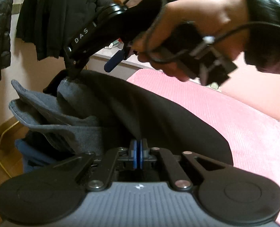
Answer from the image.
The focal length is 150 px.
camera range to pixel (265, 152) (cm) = 63.3
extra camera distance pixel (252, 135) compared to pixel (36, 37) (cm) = 10.3
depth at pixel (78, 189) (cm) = 5.6
